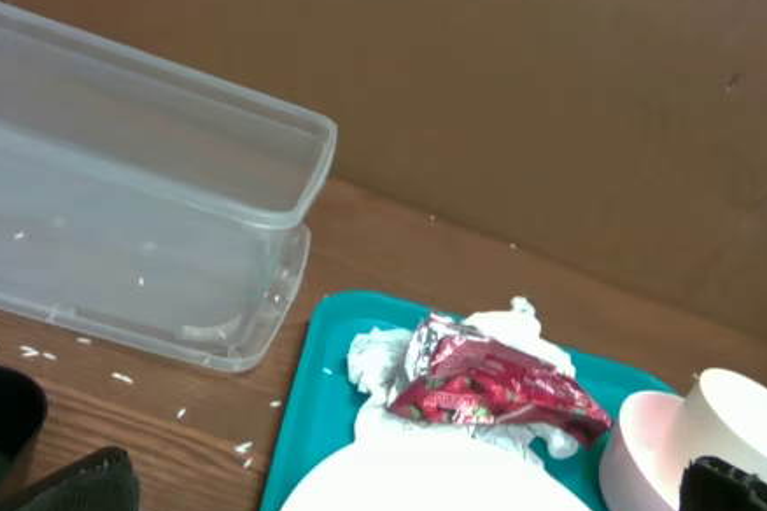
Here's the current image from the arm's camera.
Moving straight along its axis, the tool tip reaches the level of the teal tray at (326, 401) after 19.5 centimetres.
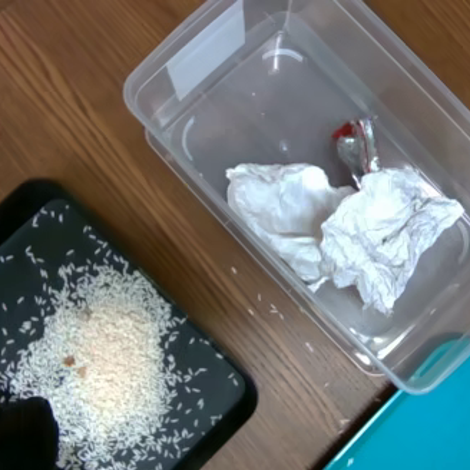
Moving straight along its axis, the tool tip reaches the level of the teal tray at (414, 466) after 23.2 centimetres.
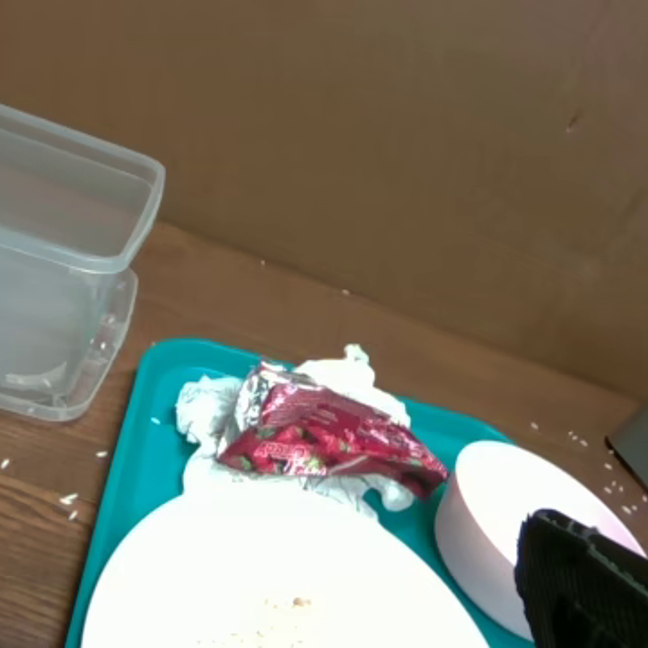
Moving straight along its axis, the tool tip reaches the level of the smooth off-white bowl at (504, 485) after 19.0 centimetres.
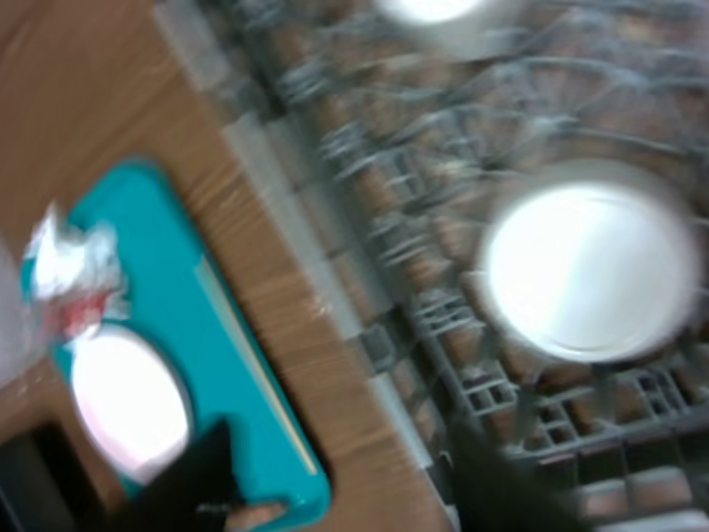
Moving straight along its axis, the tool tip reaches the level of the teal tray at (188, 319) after 36.4 centimetres.
